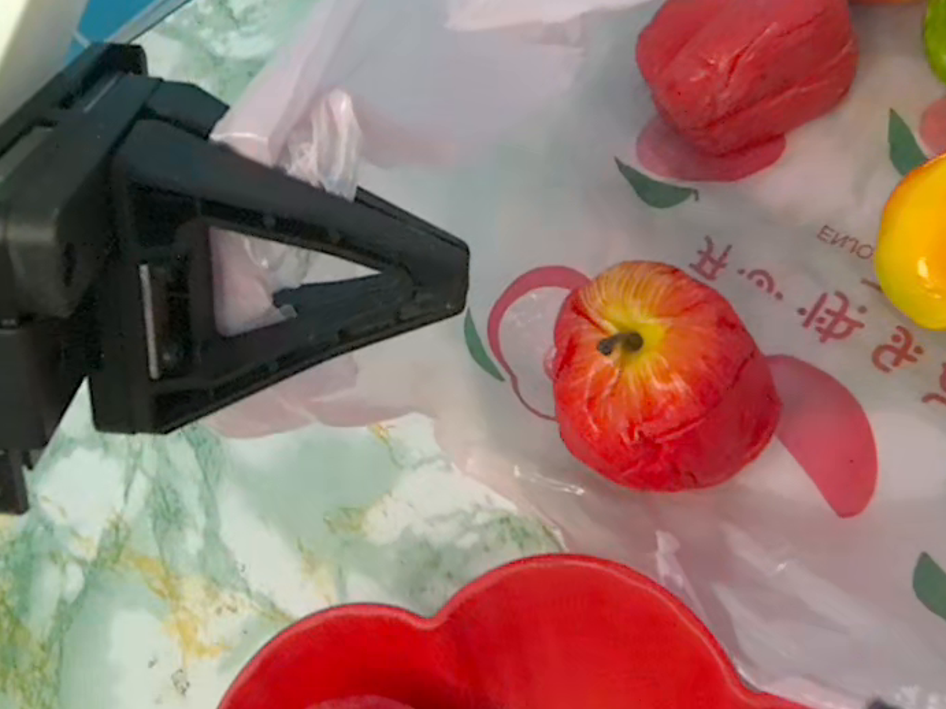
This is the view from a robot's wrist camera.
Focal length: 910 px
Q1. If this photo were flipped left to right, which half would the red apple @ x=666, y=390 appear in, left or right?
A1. Left.

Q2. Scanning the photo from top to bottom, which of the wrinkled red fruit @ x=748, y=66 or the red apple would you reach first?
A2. The wrinkled red fruit.

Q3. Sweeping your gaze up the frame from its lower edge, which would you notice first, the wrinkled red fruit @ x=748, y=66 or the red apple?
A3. The red apple.

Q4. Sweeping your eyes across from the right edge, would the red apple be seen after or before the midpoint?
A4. Before.

